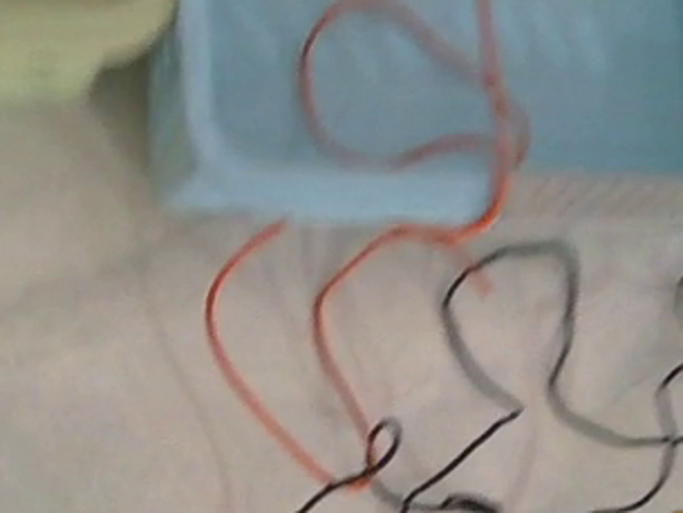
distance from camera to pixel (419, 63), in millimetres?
Roughly 273 millimetres from the viewpoint.
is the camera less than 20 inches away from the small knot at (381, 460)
yes
